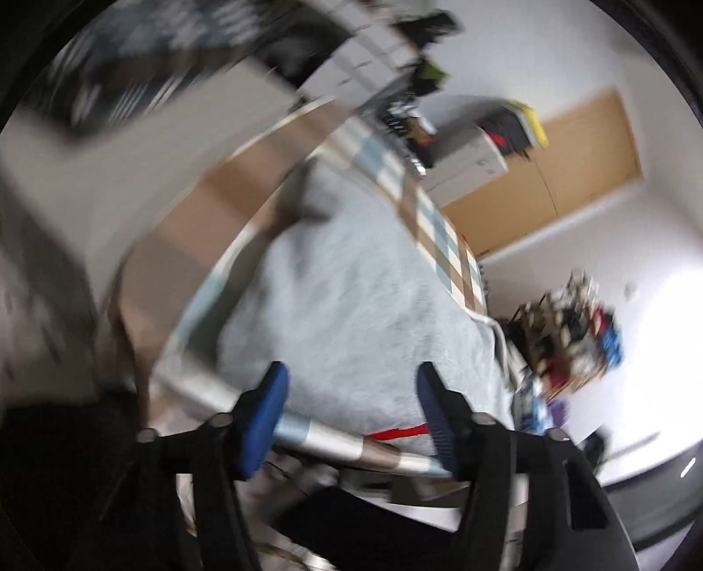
- the surface at (199, 216) camera range (cm): 22.9
- the surface at (536, 227) vs the surface at (434, 74) nearer: surface at (434, 74)
- estimated depth of the surface at (237, 457) (cm): 6.9
- lens-to-surface at (324, 76) distance (cm): 114.3
- the surface at (537, 448) camera distance (cm): 6.5
- the surface at (237, 457) ↔ the surface at (324, 76) distance (cm): 168.5
- measured depth of the surface at (424, 102) (cm): 150.0
